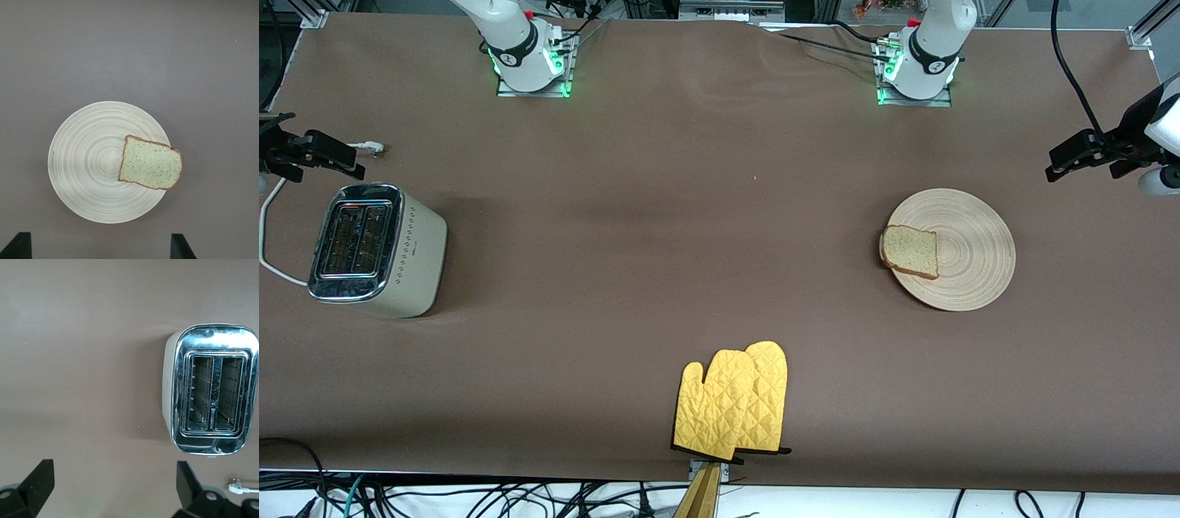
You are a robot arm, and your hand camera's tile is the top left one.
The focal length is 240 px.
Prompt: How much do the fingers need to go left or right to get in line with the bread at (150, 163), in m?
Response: right 0.087 metres

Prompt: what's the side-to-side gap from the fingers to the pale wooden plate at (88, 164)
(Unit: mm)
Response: left 61 millimetres

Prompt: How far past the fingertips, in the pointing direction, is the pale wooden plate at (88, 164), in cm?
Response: approx. 42.7 centimetres

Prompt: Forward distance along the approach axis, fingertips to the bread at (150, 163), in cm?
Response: approx. 39.0 centimetres

